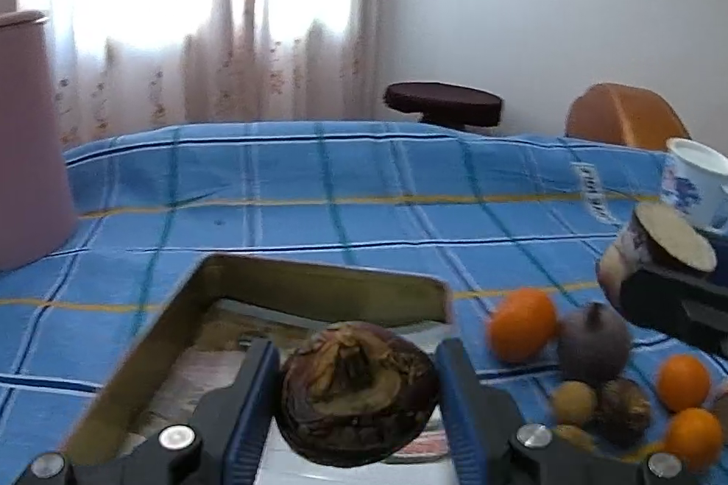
camera to the dark fruit at column 358, row 394 distance pls
(in cm) Just the number. -> 9.8
How wide do my fingers need to spread to hold the dark fruit at column 358, row 394? (in cm) Just the number. -> 3.7
So how far is the white mug at column 698, row 177 from the orange at column 681, row 383? (in cm) Just the number. -> 32.0
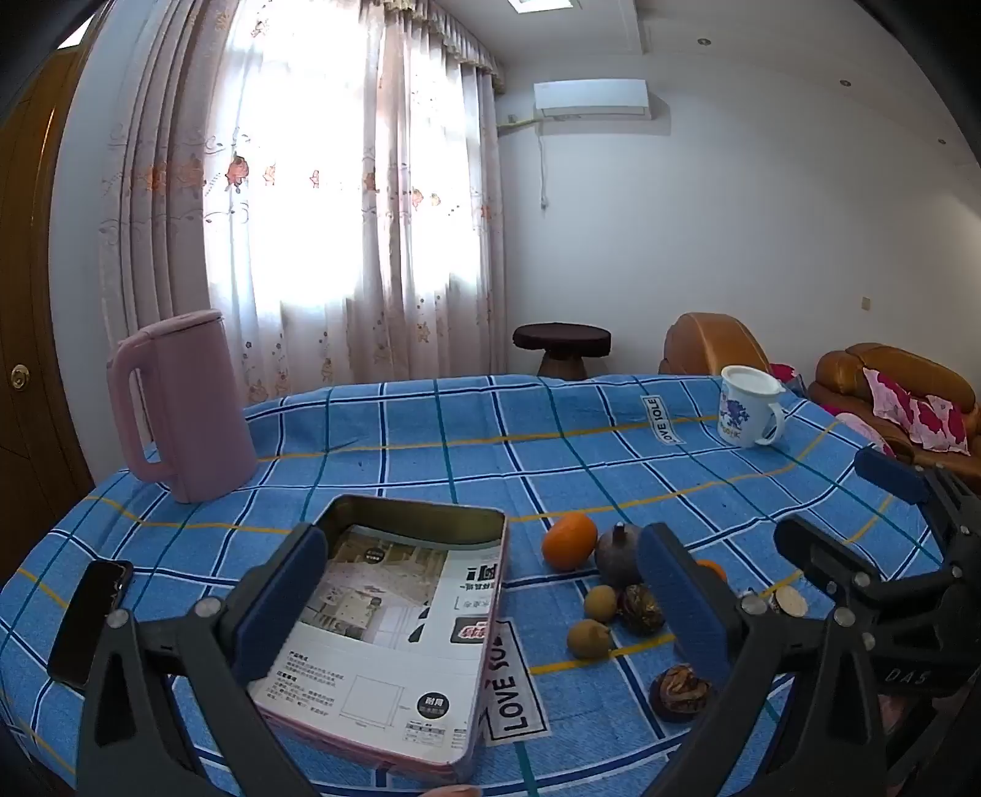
camera to the white mug distance pls
(in cm) Just the number. -> 41.6
How wide do my fingers need to spread to hold the orange at column 570, row 541? (in cm) Just the number. -> 4.7
So how far is the white mug at column 747, row 402 from the orange at column 570, row 541? (in cm) Just the number. -> 35.2
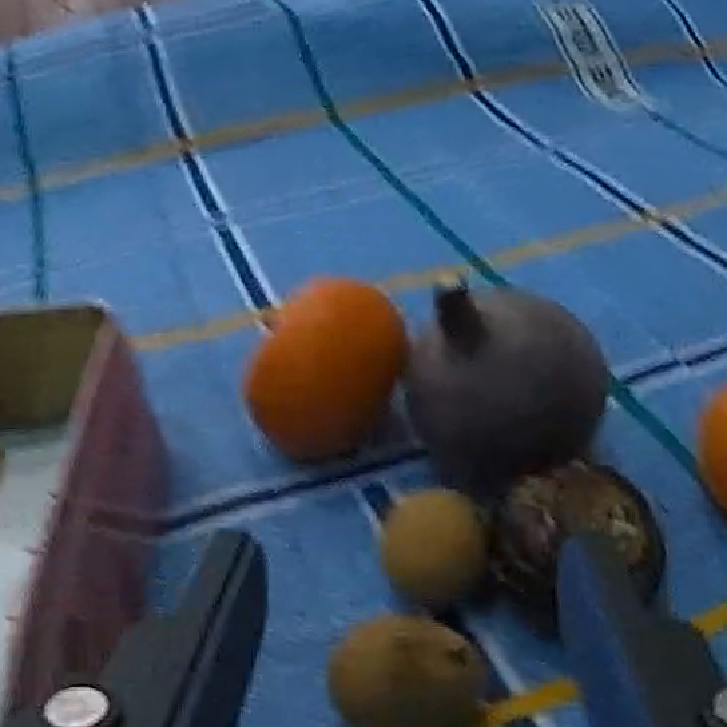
camera to the large orange at column 325, row 369 distance pls
(in cm) Just the number. -> 19.7
How wide do my fingers need to spread to hold the large orange at column 325, row 369? (in cm) Just the number. -> 3.5
So how far is the kiwi at column 406, row 678 from the large orange at column 325, row 369? (in cm) Just the number. -> 8.2
